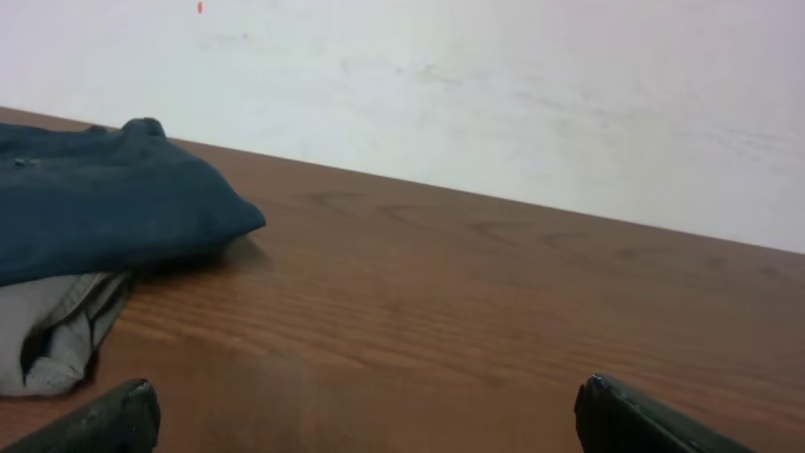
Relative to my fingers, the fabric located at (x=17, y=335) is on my left.
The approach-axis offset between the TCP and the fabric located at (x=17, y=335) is five inches.
